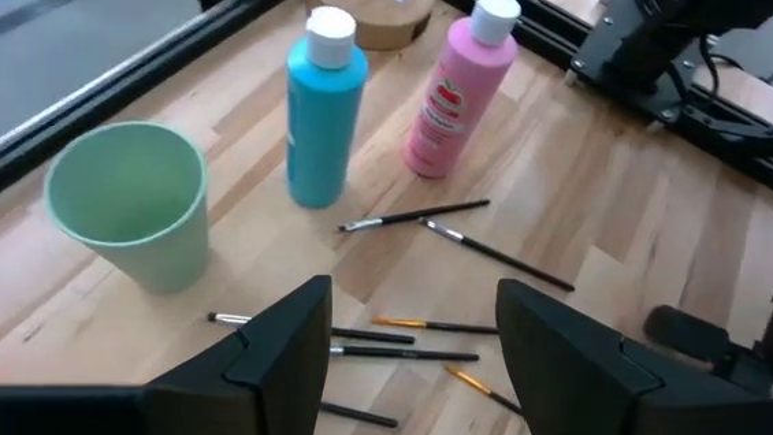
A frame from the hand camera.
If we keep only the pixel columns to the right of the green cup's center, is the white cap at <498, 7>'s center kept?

Yes

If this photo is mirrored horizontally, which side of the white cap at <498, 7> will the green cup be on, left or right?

Right

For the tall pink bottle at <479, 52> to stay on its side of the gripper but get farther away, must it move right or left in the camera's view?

Right

